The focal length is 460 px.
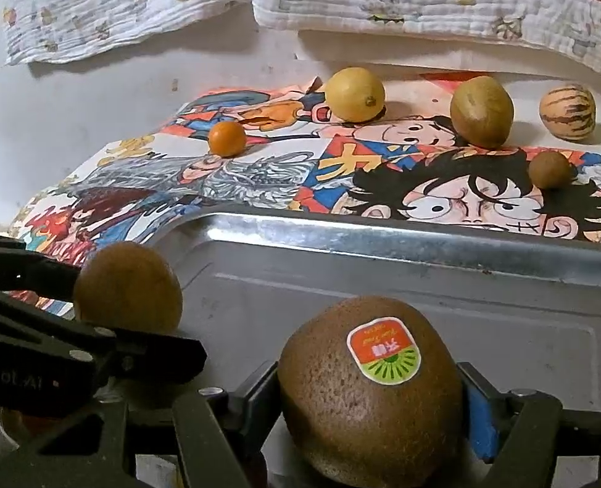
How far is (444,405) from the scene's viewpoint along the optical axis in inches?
4.24

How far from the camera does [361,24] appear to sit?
43.4 cm

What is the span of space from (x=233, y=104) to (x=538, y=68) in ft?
1.15

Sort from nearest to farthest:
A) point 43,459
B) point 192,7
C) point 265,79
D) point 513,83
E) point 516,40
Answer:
1. point 43,459
2. point 516,40
3. point 513,83
4. point 192,7
5. point 265,79

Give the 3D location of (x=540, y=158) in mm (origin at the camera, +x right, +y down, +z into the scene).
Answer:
(159, -59, 277)

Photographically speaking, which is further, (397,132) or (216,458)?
(397,132)

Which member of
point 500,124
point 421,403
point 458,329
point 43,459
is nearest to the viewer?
point 43,459

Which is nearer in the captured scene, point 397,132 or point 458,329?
point 458,329

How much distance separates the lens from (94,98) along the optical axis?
675 mm

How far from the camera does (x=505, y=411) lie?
89 millimetres

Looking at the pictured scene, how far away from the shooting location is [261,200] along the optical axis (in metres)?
0.33

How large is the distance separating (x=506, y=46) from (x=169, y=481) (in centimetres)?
47.6

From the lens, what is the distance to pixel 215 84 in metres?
0.59

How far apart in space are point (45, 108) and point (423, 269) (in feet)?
2.55

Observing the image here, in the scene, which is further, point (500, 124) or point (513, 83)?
point (513, 83)

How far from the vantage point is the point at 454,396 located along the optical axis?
0.11 m

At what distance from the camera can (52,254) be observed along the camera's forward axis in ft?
1.04

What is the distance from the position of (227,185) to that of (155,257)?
0.17m

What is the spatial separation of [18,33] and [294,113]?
0.56m

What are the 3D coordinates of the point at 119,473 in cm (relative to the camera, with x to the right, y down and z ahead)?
(-2.9, 3.5, 6.1)

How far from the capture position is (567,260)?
7.95 inches

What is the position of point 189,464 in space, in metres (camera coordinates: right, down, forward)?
(-0.019, 0.035, 0.067)
